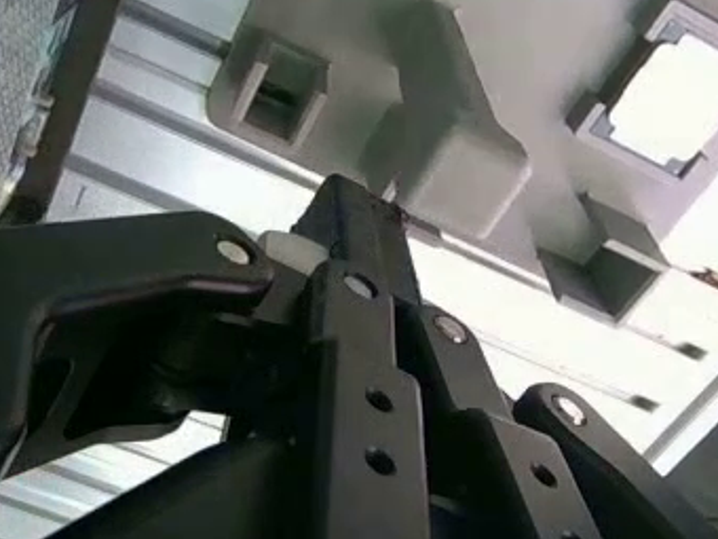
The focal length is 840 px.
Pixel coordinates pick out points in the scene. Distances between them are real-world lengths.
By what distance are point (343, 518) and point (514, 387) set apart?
39.1 cm

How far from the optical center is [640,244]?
36.8 centimetres

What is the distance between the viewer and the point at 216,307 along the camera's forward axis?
10.5 cm

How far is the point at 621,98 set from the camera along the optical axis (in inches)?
13.69

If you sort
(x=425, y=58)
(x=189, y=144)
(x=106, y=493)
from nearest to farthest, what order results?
(x=425, y=58) < (x=189, y=144) < (x=106, y=493)

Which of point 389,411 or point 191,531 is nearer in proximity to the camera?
point 191,531

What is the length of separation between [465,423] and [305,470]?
0.029 metres

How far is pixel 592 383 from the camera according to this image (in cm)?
45.4

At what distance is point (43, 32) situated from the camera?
0.915 ft

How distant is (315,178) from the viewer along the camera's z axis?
38.6cm

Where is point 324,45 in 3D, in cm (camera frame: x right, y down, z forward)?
(-1.5, -9.3, 34.7)

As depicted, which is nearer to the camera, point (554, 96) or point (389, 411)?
point (389, 411)

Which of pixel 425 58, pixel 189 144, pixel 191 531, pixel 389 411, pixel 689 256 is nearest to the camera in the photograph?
pixel 191 531

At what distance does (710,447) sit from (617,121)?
1421mm

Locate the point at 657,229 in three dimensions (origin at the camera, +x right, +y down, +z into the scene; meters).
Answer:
(0.138, -0.019, 0.399)

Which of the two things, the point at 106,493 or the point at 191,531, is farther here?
the point at 106,493

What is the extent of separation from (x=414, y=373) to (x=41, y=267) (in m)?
0.054

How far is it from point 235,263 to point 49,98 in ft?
0.840

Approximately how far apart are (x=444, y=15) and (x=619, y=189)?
12.0 centimetres

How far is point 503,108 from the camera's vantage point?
364 mm

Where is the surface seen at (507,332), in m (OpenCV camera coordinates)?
(0.075, 0.032, 0.435)

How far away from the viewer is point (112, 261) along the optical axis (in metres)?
0.096

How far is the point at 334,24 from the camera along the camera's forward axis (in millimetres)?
343
